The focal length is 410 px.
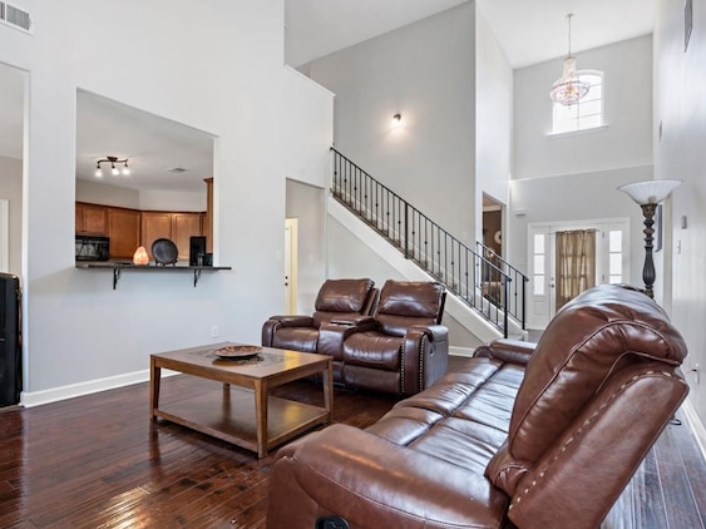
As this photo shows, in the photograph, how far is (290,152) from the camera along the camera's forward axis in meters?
5.62

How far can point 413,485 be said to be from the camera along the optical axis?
3.18 feet

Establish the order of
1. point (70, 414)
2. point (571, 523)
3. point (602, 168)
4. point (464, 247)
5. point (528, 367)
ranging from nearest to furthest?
1. point (571, 523)
2. point (528, 367)
3. point (70, 414)
4. point (464, 247)
5. point (602, 168)

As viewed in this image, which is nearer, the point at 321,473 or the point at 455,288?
the point at 321,473

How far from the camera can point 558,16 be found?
264 inches

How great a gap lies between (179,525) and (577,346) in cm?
171

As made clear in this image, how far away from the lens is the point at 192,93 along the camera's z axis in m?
4.40

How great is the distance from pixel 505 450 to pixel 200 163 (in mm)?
6409

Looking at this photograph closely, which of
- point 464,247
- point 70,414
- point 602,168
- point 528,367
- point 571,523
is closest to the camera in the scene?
point 571,523

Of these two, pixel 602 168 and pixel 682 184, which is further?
pixel 602 168

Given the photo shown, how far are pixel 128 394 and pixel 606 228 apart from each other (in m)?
7.87

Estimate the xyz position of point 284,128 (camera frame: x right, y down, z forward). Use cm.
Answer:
(-91, -180, 552)

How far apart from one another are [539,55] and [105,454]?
9.12m

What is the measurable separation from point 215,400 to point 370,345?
1.27 meters

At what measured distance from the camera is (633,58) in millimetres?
7431

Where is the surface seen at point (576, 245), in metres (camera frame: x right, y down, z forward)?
(4.27, -0.37, 7.73)

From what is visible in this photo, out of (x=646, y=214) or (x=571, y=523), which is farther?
(x=646, y=214)

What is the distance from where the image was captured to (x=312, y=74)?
8334mm

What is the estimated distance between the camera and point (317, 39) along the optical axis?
7.46m

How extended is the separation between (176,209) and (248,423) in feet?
23.3

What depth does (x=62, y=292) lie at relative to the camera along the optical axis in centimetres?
348

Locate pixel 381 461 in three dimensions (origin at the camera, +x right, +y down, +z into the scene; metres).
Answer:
(0.07, 0.50, 1.04)

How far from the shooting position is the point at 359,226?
20.6 ft
